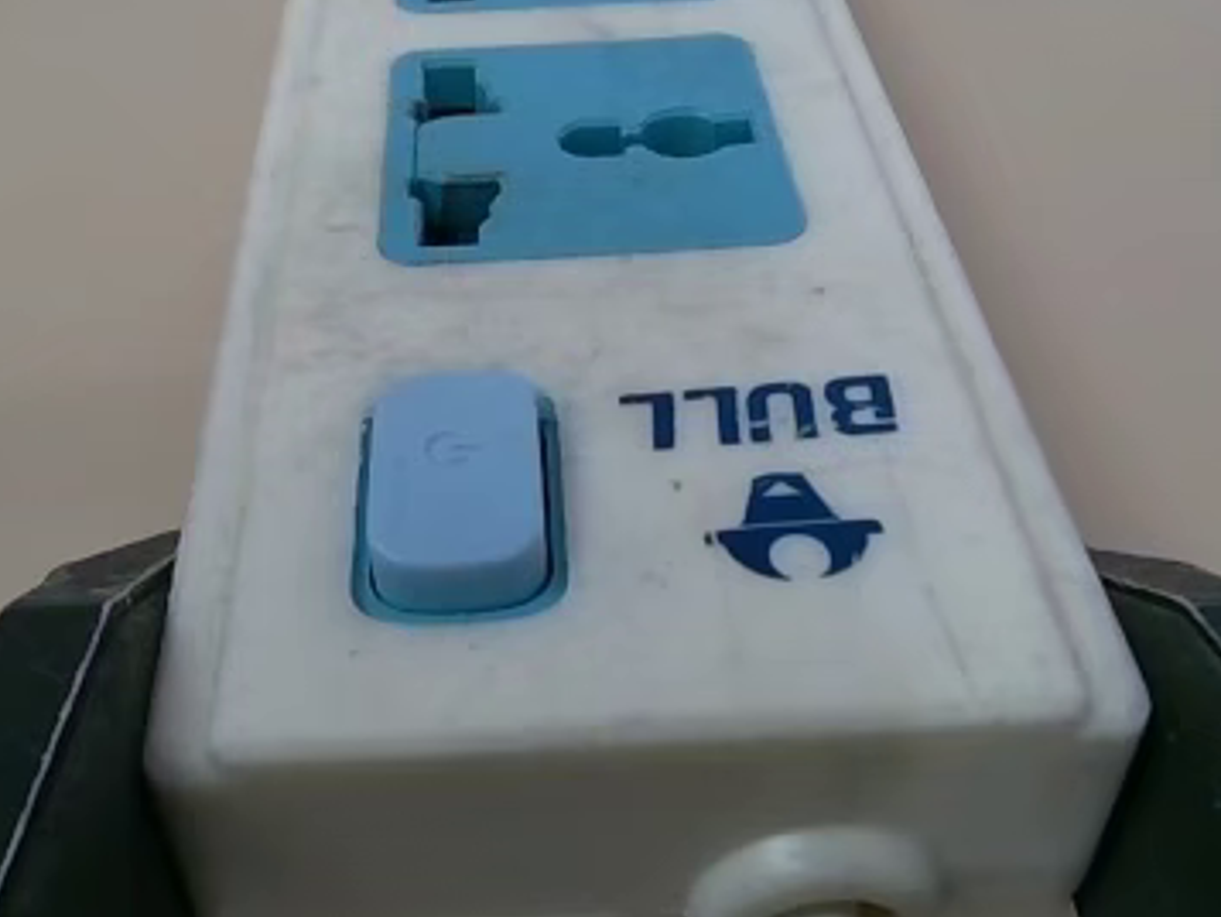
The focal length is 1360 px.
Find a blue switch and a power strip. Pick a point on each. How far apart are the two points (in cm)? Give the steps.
Blue switch: pixel (460, 545), depth ≈ 7.7 cm
Power strip: pixel (641, 607), depth ≈ 7.7 cm
Difference across the image ≈ 1.1 cm
Depth difference = 7.7 − 7.7 = 0.0 cm
Total distance = √(difference across the image² + depth difference²) = √(1.1² + 0.0²) = 1.1 cm
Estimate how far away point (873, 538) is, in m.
0.080
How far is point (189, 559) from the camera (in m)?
0.082
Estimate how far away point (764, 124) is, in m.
0.114
